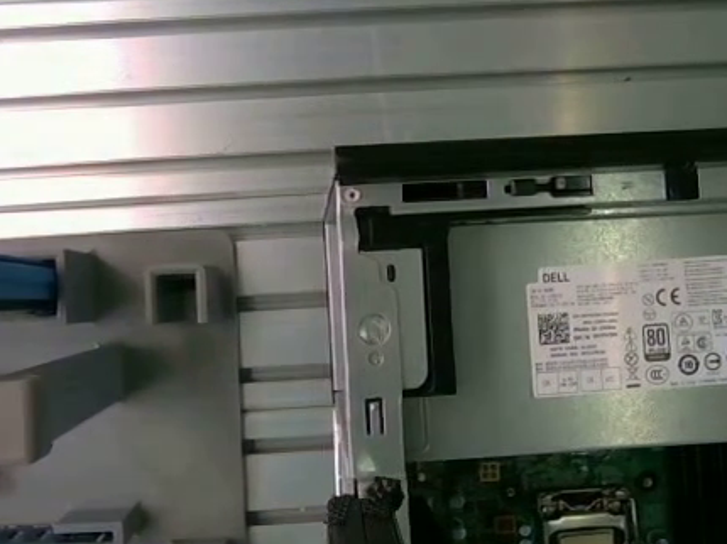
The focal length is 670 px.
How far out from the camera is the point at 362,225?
0.680 feet

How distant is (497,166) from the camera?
210 millimetres

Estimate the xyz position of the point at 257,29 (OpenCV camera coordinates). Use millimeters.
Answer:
(-60, -138, 374)

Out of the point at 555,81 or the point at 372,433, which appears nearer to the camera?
the point at 372,433

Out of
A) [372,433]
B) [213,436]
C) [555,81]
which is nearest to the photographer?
[372,433]

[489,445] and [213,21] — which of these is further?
[213,21]

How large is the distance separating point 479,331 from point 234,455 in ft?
0.649

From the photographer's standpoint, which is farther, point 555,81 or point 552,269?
point 555,81

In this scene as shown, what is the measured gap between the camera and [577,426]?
8.78 inches

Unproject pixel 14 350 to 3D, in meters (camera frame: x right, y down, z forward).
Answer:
(-0.191, 0.043, 0.353)

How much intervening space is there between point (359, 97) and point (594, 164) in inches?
7.57

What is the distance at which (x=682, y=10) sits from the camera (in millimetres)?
393

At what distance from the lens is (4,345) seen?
0.353 metres

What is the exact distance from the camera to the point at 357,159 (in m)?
0.205

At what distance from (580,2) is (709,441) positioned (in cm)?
26.6

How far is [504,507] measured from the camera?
0.360 meters

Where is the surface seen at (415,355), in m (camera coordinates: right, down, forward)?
(0.016, 0.026, 0.207)

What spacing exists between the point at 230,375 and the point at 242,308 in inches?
1.49

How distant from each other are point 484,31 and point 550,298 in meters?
0.218

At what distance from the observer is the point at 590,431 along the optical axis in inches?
8.80

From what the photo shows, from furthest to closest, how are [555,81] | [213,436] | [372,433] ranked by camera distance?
[555,81] → [213,436] → [372,433]

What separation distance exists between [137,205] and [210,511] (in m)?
0.174

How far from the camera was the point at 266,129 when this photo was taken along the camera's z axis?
373 mm
